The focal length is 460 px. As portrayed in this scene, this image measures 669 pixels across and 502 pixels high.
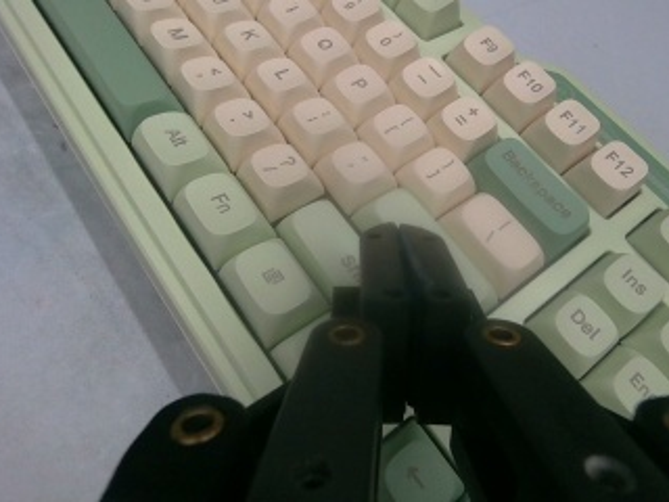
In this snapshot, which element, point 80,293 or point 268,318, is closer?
point 268,318

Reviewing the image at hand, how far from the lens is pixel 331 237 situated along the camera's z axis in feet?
0.369

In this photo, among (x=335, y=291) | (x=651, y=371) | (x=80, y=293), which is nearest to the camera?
(x=335, y=291)

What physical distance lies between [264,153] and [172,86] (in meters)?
0.039

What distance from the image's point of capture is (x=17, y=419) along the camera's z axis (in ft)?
0.362

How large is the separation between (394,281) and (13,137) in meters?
0.136

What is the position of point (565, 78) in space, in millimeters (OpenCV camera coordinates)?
(82, -61, 155)

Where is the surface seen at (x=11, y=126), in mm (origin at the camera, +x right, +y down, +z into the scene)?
(-102, -39, 149)

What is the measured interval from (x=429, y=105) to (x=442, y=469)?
0.327 ft

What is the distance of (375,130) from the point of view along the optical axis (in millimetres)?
132

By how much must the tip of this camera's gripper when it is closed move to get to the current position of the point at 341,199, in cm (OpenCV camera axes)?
(-1.3, -2.0, 1.0)

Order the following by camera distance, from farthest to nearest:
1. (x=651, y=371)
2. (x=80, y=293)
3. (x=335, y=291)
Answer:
(x=80, y=293) → (x=651, y=371) → (x=335, y=291)

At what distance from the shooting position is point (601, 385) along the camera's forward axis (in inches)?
4.16

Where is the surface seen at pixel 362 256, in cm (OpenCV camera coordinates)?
(0.6, 0.1, 8.8)

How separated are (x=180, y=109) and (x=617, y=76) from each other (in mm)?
209

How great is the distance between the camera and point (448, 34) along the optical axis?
15.9 cm

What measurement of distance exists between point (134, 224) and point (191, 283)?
2.3cm

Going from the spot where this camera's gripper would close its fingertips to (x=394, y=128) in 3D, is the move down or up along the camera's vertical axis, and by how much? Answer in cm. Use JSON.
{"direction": "up", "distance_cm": 4.2}

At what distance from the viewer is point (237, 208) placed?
11.4 centimetres

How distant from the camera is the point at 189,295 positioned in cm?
10.9

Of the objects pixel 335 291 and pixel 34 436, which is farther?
pixel 34 436

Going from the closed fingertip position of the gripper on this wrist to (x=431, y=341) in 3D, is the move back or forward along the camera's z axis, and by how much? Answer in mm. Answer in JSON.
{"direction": "back", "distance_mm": 36}

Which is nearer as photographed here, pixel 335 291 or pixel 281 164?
pixel 335 291

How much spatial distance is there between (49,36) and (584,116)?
16.3cm

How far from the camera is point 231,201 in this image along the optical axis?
0.375ft

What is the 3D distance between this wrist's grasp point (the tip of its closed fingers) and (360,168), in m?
0.032

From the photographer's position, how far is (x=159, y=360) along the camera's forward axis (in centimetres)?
12.1
